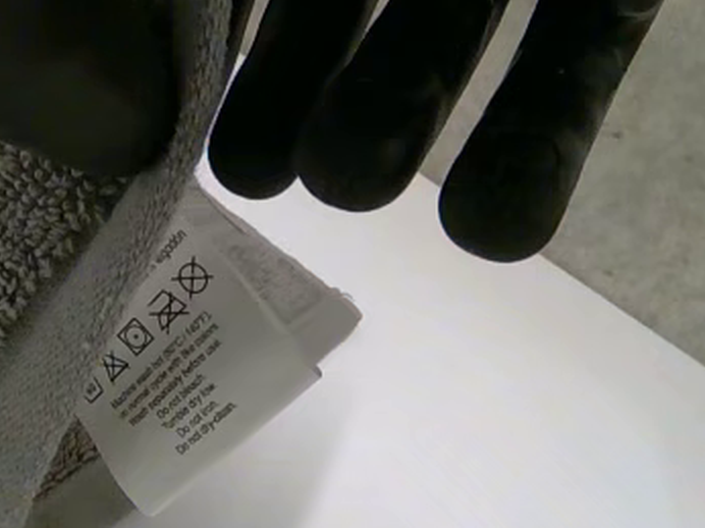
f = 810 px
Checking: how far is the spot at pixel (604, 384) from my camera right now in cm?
The camera is separated from the spot at pixel (604, 384) by 52.3 centimetres.
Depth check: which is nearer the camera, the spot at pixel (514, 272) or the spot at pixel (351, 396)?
Looking at the spot at pixel (514, 272) and the spot at pixel (351, 396), the camera sits closer to the spot at pixel (351, 396).
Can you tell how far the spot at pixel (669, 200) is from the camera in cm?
From the lens, the spot at pixel (669, 200) is about 65.1 centimetres away.
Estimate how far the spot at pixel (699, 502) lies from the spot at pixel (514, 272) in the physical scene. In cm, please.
Going straight from the spot at pixel (514, 272) to the spot at pixel (699, 502) covers 20.4 centimetres.
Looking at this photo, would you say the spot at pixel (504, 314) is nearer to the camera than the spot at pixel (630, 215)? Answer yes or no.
Yes
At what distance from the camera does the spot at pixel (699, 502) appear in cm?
Seen from the camera, the spot at pixel (699, 502) lies at a depth of 46.4 centimetres.
